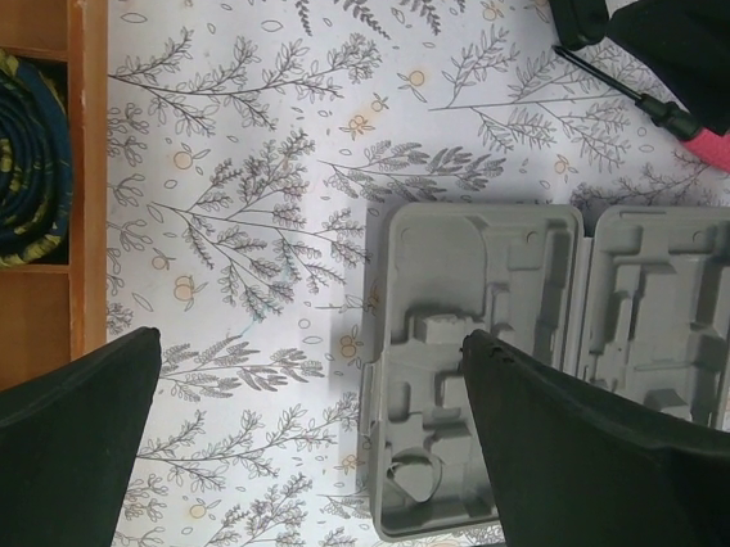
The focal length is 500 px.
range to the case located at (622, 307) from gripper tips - 252 mm
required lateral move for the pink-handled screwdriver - Right
